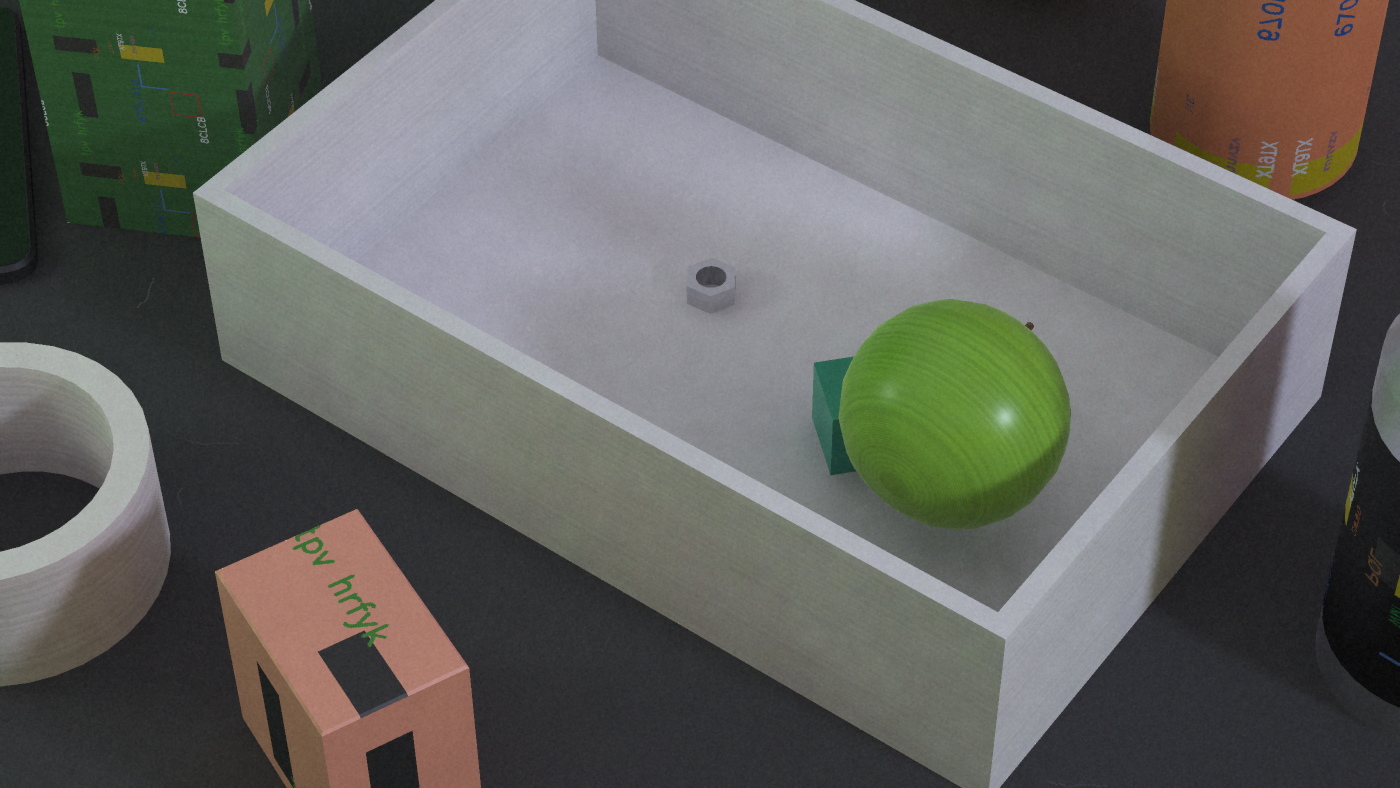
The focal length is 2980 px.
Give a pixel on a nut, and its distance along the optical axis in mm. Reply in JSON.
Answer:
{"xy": [707, 277], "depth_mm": 1000}

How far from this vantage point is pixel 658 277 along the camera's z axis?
3.295 ft

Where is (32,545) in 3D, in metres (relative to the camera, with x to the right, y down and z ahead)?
(-0.194, 0.044, 0.865)

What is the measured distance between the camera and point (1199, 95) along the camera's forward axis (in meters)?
1.004

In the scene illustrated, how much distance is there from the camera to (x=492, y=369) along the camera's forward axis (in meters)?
0.883

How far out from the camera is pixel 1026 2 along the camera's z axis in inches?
43.64

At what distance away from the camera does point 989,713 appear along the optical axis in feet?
2.726

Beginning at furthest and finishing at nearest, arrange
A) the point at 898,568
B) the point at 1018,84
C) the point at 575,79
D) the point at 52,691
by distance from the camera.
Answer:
the point at 575,79 → the point at 1018,84 → the point at 52,691 → the point at 898,568

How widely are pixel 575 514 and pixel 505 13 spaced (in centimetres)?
20.5

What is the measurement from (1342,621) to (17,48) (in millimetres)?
522

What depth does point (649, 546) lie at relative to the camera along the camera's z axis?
88.8cm

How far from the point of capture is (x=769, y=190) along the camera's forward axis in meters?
1.034

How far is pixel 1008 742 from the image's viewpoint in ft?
2.789

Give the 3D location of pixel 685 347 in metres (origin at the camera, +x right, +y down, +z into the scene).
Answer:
(-0.005, -0.015, 0.982)

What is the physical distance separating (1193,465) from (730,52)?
250mm

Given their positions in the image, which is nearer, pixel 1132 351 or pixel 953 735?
pixel 953 735

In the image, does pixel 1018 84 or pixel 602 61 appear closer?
pixel 1018 84

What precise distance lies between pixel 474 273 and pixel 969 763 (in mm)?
262
